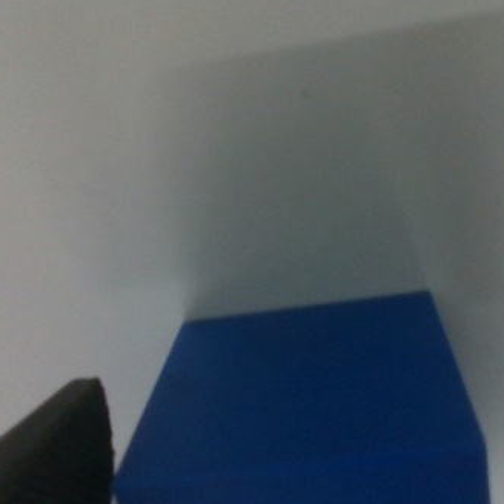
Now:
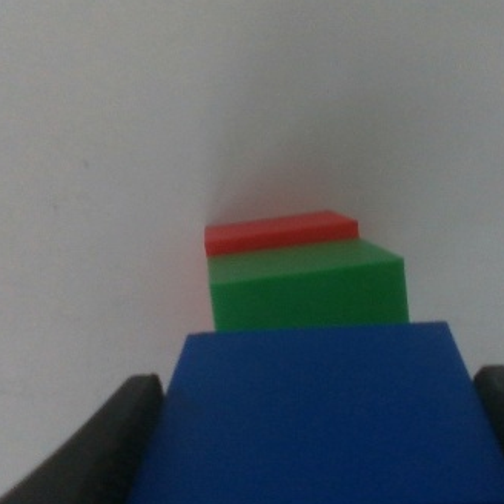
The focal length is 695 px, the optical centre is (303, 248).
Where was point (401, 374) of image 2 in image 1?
moved
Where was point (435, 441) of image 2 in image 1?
on the gripper
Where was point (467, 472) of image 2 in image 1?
on the gripper
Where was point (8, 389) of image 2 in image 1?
out of view
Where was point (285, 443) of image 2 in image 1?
on the gripper
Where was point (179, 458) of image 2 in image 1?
on the gripper
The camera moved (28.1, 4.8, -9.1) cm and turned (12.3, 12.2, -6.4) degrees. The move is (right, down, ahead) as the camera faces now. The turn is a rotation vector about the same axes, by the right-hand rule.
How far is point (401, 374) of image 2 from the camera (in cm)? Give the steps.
Same point in image 1: it moved, so can't triangulate
Depth ≈ 13.8 cm
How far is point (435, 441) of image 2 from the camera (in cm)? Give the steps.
Same point in image 1: it moves with the camera, so can't triangulate
Depth ≈ 11.3 cm
